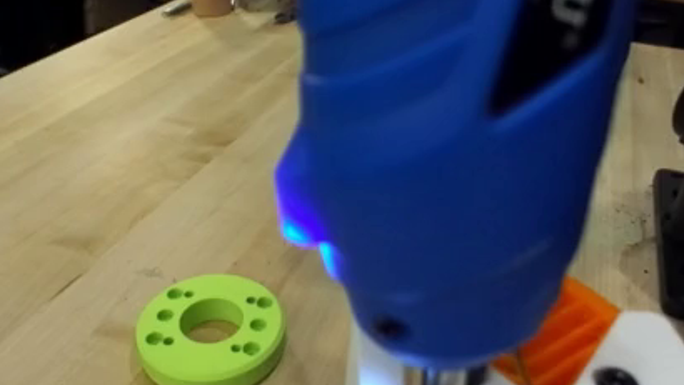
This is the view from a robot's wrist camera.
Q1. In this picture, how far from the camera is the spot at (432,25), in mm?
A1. 63 mm

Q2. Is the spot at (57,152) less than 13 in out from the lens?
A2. Nope

